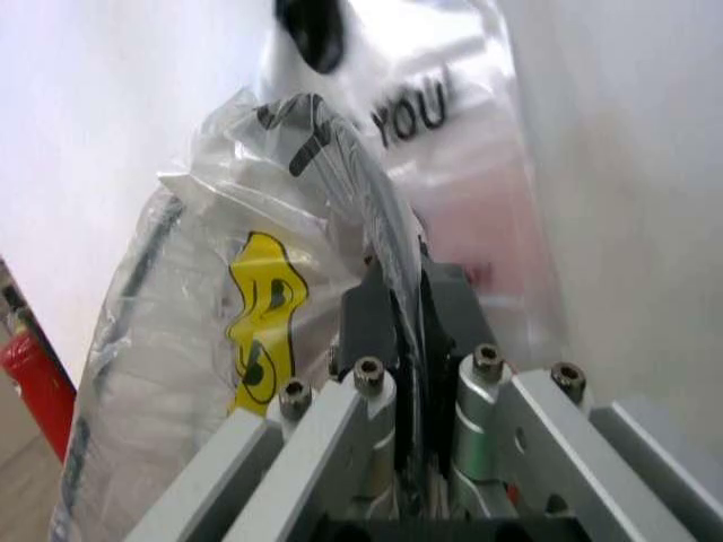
How far is pixel <517, 281> from where the picture was taken in m? Leave out the unit.
Answer: 0.343
Please verify whether the lens is less than 0.1m from pixel <444, 84>. Reply YES or NO.
Answer: NO
What's the z-distance of pixel <636, 208> from the camera in m? Leave out the unit.
Answer: 0.347
